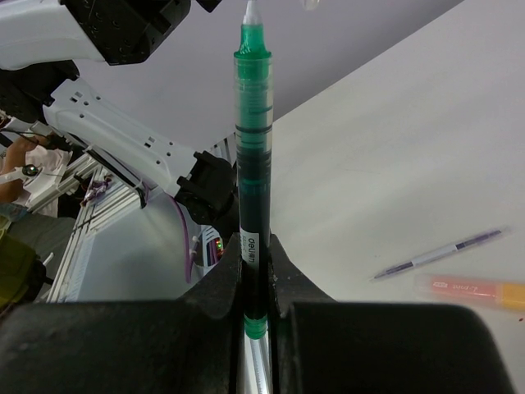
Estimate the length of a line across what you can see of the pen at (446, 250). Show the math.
Actual size ≈ 14.2 cm
Edges: (373, 278), (500, 230)
Size in pixels = √((500 - 373)² + (278 - 230)²) = 136 px
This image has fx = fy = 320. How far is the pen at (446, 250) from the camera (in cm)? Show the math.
Distance from the camera = focal length × actual size / size in pixels = 320 × 14.2 / 136 = 33.4 cm
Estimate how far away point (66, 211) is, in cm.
143.2
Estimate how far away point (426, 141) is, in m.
0.457
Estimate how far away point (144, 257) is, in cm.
65.6
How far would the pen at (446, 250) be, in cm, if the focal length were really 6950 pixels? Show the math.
Distance from the camera = focal length × actual size / size in pixels = 6950 × 14.2 / 136 = 725.7 cm
